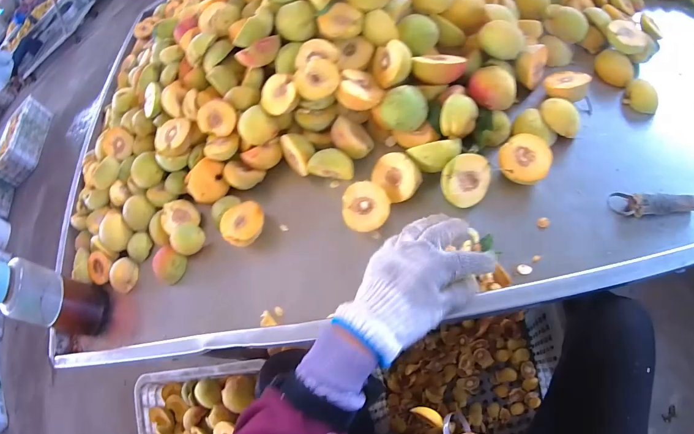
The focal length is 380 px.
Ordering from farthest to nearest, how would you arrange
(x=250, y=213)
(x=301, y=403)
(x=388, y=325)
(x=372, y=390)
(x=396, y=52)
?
(x=250, y=213) → (x=396, y=52) → (x=372, y=390) → (x=388, y=325) → (x=301, y=403)

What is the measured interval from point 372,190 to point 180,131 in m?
0.330

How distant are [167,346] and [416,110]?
1.432 feet

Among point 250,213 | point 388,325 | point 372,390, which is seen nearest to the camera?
point 388,325

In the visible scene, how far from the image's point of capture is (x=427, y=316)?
31.2cm

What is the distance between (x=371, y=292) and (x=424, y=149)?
0.665 ft

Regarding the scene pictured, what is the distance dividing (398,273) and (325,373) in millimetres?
105

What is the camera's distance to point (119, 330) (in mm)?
575

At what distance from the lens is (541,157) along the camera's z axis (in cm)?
40.7

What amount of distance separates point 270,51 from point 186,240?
30.3 cm

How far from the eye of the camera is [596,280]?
1.040 ft

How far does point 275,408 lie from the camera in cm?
26.5

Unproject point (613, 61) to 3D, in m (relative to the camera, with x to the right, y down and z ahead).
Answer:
(0.416, -0.266, 0.453)

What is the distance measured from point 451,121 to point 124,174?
0.588 meters

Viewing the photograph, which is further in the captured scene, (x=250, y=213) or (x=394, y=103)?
(x=250, y=213)

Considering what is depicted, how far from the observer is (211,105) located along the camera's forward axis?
1.690 feet

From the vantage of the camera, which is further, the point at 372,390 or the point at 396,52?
the point at 396,52

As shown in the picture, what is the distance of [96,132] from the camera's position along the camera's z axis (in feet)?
2.542

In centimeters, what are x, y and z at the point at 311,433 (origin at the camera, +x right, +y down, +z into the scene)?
(-3.0, 16.7, 25.6)

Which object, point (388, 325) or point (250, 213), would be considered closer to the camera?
point (388, 325)

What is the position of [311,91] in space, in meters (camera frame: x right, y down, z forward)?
(-0.047, -0.161, 0.463)

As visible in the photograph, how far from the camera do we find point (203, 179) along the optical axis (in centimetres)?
52.6

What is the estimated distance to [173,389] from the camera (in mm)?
653
